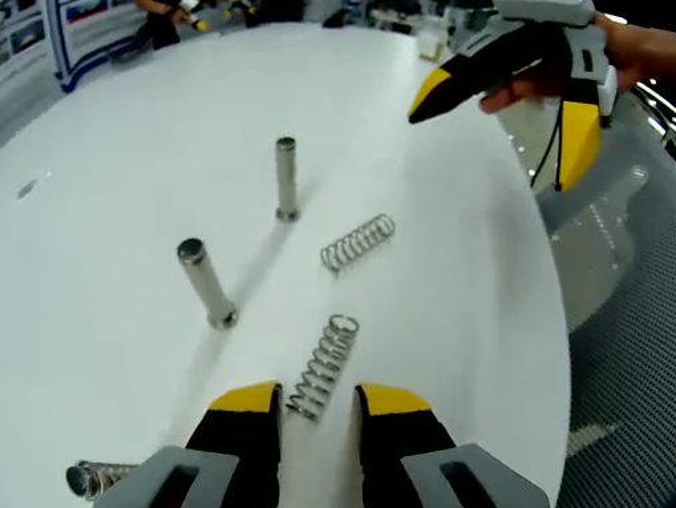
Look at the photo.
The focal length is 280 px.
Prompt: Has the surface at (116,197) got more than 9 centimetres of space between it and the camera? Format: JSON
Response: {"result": true}

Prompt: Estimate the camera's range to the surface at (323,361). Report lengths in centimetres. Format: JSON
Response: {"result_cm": 13.1}

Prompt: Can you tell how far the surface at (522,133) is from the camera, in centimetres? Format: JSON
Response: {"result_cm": 259.5}

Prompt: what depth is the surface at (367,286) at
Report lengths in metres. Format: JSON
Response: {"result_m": 0.162}

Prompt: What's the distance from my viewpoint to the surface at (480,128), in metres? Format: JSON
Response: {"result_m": 0.344}

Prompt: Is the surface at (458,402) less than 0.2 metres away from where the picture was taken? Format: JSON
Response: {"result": true}

